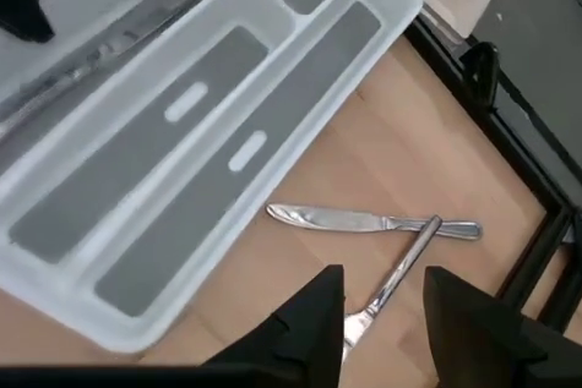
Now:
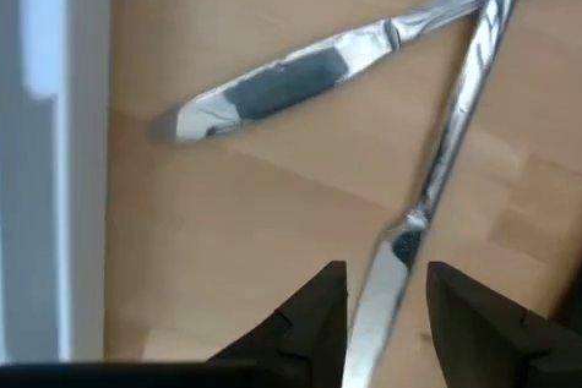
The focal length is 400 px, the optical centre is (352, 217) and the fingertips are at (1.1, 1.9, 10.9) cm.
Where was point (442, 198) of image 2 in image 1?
[383, 307]
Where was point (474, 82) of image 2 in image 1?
[411, 258]
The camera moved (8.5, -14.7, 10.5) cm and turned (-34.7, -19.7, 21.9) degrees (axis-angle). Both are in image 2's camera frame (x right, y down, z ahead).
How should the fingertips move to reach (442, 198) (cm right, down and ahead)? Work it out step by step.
Match in image 1: (383, 307)
Lens distortion: small
Corrected for the turn = (383, 307) rotated by (34.7, 19.7, -21.9) degrees = (525, 2)
Disparity in y = 2 − 198 = -196 px
Pixels from centre = 2 − 217 = -215 px
Depth = (focal length × move down − pixels from centre × move ahead) / disparity = (400 × (-14.7) − (-215) × 10.5) / (-196) = (-5880 − (-2257.5)) / (-196) = -3622.5 / (-196) = 18.5 cm
Right of the camera = (x − centre x) × depth / focal length = (442 − 352) × 18.5 / 400 = 4.2 cm
Down from the camera = (y − centre y) × depth / focal length = (198 − 217) × 18.5 / 400 = -0.9 cm
From the fingertips = (right, down, depth) − fingertips = (4.2, -0.9, 18.5) − (1.1, 1.9, 10.9) = (3.1, -2.8, 7.6) cm
Between the fingers? no
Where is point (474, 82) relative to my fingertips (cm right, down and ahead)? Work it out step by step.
Match in image 1: (411, 258)
Lens distortion: small
Corrected for the turn = (411, 258) rotated by (34.7, 19.7, -21.9) degrees = (549, -81)
Disparity in y = -81 − 82 = -163 px
Pixels from centre = -81 − 217 = -298 px
Depth = (focal length × move down − pixels from centre × move ahead) / disparity = (400 × (-14.7) − (-298) × 10.5) / (-163) = (-5880 − (-3129)) / (-163) = -2751 / (-163) = 16.9 cm
Right of the camera = (x − centre x) × depth / focal length = (474 − 352) × 16.9 / 400 = 5.2 cm
Down from the camera = (y − centre y) × depth / focal length = (82 − 217) × 16.9 / 400 = -5.7 cm
From the fingertips = (right, down, depth) − fingertips = (5.2, -5.7, 16.9) − (1.1, 1.9, 10.9) = (4.1, -7.6, 6.0) cm
Between the fingers? no
